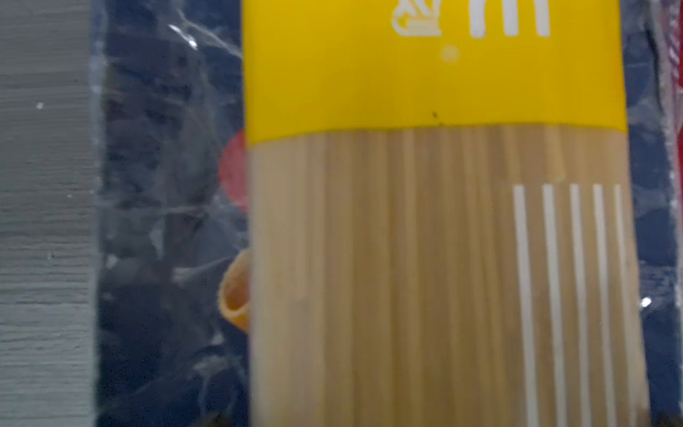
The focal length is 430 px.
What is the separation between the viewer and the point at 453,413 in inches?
2.89

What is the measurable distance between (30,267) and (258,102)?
20.2 cm

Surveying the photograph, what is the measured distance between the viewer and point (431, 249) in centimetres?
7.5

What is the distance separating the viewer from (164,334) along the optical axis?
114 mm

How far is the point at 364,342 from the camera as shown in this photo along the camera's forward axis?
0.08 meters

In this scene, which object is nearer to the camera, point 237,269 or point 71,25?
point 237,269

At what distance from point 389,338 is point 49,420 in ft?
0.75

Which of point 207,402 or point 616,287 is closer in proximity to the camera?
point 616,287

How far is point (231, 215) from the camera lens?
0.12 meters

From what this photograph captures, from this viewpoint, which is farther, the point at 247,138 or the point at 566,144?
the point at 247,138

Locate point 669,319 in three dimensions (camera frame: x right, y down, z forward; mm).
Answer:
(79, 24, 91)

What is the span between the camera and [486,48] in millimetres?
75

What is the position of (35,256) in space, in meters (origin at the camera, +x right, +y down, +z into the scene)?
(-0.140, 0.018, 0.241)

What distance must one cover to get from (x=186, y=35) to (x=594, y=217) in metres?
0.10

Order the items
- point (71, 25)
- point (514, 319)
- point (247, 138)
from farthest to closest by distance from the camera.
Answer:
point (71, 25) > point (247, 138) > point (514, 319)

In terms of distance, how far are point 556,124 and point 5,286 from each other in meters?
0.26

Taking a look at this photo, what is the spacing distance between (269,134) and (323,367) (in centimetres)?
4.2

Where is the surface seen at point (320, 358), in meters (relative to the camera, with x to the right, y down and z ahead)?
(-0.003, 0.024, 0.080)

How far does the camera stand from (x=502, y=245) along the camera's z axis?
0.240 ft

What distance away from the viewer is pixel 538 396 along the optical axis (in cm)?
7.2

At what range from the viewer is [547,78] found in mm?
74

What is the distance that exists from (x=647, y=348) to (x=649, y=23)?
77mm

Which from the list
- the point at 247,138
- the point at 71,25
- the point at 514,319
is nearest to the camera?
the point at 514,319
